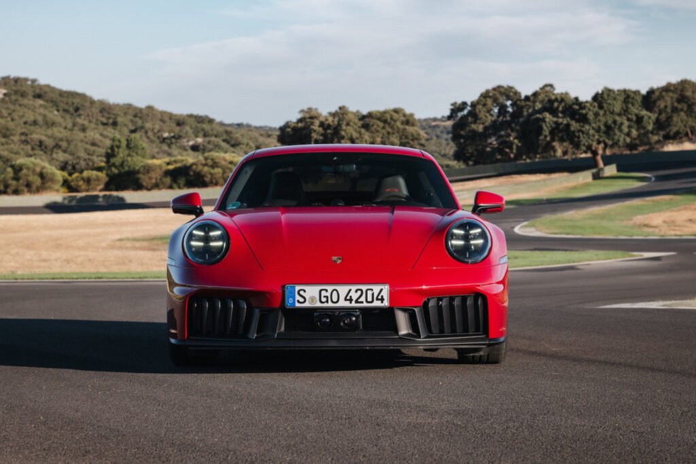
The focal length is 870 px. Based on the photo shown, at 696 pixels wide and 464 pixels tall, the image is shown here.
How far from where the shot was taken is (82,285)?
13.7m

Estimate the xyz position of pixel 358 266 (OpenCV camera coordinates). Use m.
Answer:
(0.06, 0.20, 4.93)

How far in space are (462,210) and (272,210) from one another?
1.30m

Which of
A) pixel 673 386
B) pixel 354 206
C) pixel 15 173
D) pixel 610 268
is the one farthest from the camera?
pixel 15 173

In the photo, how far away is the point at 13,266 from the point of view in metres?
22.3

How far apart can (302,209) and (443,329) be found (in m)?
1.34

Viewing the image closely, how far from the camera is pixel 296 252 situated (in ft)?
16.5

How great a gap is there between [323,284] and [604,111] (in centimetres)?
7407

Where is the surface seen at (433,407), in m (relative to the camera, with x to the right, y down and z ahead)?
(0.43, 0.87, 4.29)

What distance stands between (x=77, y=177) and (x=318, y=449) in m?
74.2

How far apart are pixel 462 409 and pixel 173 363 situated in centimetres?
206

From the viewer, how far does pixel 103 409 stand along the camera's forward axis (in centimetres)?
432

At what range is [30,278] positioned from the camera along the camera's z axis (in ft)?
53.9

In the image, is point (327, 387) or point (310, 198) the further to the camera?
point (310, 198)

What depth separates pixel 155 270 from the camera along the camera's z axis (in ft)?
63.9

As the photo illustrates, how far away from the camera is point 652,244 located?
23141 millimetres

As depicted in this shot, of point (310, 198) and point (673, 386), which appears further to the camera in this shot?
point (310, 198)

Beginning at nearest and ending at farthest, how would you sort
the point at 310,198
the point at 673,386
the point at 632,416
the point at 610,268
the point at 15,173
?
the point at 632,416, the point at 673,386, the point at 310,198, the point at 610,268, the point at 15,173

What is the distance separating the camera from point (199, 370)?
5.34 meters

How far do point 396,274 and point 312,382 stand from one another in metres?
0.79

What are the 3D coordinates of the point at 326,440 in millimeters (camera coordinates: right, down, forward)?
(-91, 886, 3682)

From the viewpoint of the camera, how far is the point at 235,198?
637 cm

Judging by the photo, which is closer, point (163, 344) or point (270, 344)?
point (270, 344)
